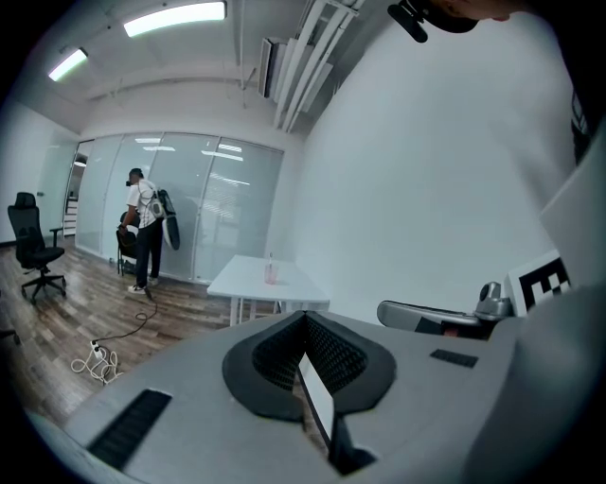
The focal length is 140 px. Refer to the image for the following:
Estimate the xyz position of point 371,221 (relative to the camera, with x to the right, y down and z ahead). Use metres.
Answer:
(0.286, -0.084, 0.572)

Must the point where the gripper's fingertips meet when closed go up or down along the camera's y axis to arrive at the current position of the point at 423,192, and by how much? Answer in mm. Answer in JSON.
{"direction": "up", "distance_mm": 206}

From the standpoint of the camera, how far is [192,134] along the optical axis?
1672 millimetres

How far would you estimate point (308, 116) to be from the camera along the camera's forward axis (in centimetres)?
221.4

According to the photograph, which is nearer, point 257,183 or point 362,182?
point 362,182

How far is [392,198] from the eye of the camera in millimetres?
477

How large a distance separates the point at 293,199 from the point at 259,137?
1.23m

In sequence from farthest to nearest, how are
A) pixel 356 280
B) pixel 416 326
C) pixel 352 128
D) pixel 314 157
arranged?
pixel 314 157 > pixel 352 128 > pixel 356 280 > pixel 416 326

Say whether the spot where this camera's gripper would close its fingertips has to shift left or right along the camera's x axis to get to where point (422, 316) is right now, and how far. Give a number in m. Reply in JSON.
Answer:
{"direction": "right", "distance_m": 0.099}

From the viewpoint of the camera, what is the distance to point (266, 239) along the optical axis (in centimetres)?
225.4

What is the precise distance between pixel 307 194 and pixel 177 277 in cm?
238.3

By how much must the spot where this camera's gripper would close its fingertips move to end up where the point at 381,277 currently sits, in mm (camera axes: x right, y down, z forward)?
(272, 79, 366)

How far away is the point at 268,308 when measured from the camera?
1.77 metres

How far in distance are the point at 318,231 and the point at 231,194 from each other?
1.68 m

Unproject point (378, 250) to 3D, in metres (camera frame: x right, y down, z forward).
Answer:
(0.283, 0.038, 0.512)

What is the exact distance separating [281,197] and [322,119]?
4.186ft

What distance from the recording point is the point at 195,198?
1.84m

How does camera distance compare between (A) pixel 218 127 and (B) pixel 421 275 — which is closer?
(B) pixel 421 275

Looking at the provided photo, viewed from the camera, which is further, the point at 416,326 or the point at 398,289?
the point at 398,289

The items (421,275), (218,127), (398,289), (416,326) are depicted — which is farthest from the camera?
(218,127)

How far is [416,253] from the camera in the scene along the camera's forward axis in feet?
1.19

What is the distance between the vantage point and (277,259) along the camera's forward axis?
228.2 cm

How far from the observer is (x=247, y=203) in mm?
2112

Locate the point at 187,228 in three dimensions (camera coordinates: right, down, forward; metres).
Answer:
(-1.812, -0.201, 1.843)

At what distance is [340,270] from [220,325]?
1376 millimetres

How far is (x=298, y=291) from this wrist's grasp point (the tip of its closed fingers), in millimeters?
695

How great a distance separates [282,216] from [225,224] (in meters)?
0.90
